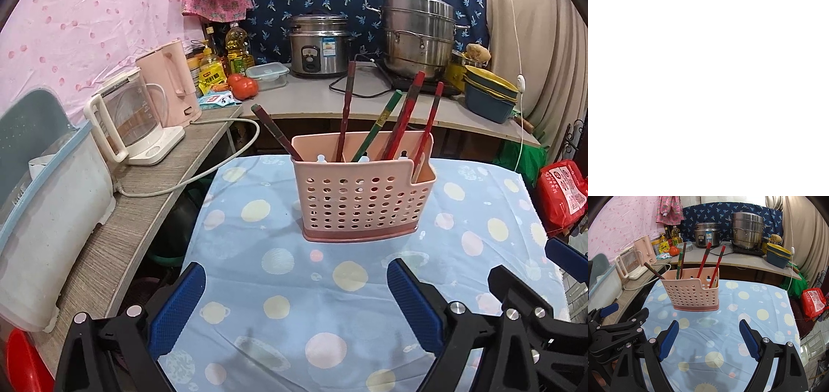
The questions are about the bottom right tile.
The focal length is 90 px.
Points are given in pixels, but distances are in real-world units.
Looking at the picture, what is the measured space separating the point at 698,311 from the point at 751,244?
0.663 m

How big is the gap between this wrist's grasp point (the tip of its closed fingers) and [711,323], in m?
0.184

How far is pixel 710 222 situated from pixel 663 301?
0.787 metres

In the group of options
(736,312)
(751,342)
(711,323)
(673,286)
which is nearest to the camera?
(751,342)

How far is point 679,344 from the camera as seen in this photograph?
0.259 metres

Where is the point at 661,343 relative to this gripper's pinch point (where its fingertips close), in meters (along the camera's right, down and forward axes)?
(-0.043, 0.004, -0.062)

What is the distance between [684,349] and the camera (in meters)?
0.247

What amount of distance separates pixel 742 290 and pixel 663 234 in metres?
1.059

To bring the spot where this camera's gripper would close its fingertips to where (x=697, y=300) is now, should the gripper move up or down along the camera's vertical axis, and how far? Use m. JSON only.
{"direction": "up", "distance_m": 0.025}

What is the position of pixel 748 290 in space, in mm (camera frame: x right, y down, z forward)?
(186, -31, 409)

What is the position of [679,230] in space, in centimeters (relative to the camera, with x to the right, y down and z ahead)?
(-31.6, -70.3, 76.1)

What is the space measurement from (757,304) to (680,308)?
0.311 m

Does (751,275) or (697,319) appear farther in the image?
(751,275)

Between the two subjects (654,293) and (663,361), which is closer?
(663,361)

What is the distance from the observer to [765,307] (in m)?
0.333

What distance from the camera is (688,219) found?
807 mm

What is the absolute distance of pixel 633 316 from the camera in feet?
0.309

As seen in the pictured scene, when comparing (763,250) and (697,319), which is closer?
(697,319)

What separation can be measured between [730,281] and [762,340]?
0.425 meters

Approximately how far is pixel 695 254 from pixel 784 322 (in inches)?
29.31

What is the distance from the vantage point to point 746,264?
0.542 meters

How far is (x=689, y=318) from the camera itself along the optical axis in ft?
1.076

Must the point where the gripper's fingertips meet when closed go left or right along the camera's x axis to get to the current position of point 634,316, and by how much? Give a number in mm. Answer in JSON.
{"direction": "left", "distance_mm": 105}

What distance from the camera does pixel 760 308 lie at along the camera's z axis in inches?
13.03

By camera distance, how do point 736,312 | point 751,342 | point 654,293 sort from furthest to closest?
point 654,293, point 736,312, point 751,342

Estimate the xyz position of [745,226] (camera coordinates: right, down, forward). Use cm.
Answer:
(27.1, -52.7, 50.6)

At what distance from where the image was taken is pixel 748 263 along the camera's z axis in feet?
1.842
